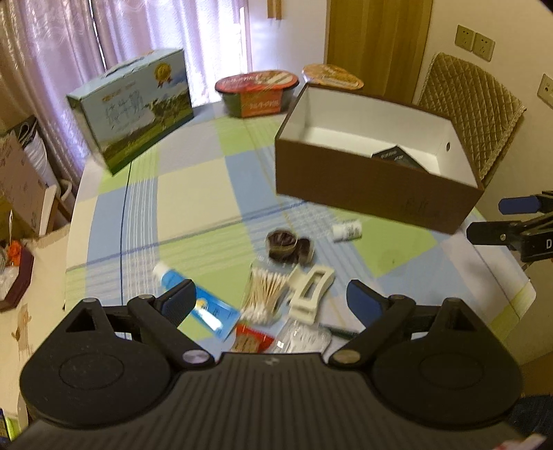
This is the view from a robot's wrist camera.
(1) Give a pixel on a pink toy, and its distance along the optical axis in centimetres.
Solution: I don't see the pink toy anywhere in the frame.
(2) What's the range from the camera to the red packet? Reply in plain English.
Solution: 27.3 centimetres.
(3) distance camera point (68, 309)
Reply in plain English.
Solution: Close to 30.4 centimetres.
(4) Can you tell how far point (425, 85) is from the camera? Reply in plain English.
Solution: Depth: 79.4 centimetres.
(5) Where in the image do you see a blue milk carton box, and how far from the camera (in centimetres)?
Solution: (133, 110), 45.4 centimetres
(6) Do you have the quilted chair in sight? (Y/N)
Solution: Y
